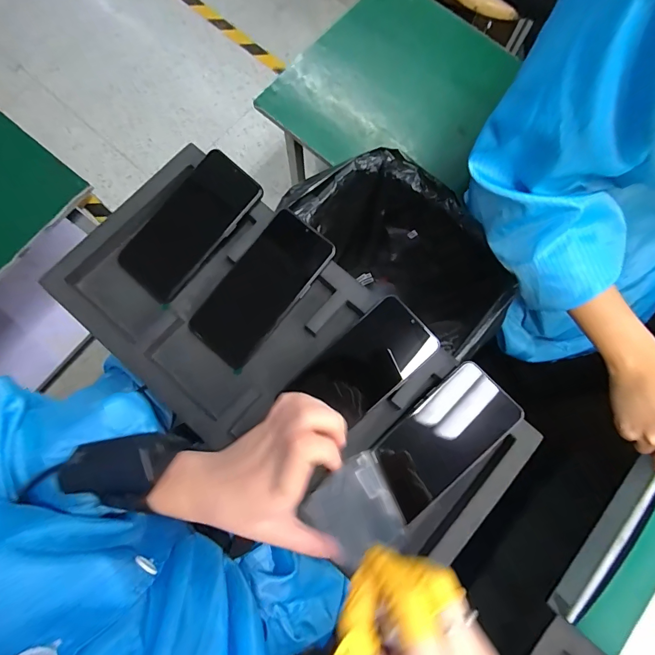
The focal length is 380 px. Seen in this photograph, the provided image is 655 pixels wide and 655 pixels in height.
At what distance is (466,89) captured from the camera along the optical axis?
2.426 feet

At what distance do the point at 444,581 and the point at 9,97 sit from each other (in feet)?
6.46

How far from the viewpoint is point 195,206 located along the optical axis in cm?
42.6

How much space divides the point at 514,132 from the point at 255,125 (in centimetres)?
115.4

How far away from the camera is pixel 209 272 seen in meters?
0.42

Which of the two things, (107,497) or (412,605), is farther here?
(107,497)

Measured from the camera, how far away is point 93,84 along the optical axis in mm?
1364

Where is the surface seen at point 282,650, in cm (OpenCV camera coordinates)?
(-4.9, 35.4, 41.7)

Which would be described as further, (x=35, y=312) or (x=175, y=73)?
(x=175, y=73)

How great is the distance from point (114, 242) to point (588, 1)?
455mm

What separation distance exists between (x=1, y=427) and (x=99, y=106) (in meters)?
1.50

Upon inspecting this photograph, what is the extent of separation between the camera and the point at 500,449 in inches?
14.68

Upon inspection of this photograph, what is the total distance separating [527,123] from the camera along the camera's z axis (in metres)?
0.31

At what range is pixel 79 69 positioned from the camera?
1.38 meters

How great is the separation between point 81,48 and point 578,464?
2.04 m

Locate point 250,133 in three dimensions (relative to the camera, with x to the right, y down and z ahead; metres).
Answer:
(-0.263, -0.660, 1.300)

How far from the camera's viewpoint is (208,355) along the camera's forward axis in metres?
0.41

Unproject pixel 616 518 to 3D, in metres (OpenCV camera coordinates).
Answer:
(0.301, 0.199, 0.397)

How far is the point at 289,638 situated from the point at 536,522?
0.73 meters

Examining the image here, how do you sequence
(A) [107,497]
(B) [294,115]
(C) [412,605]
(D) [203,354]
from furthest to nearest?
(B) [294,115] > (D) [203,354] > (A) [107,497] > (C) [412,605]

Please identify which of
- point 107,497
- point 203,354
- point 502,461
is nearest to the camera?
point 107,497

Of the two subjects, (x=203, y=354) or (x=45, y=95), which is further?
(x=45, y=95)

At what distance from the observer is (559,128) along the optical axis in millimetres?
300
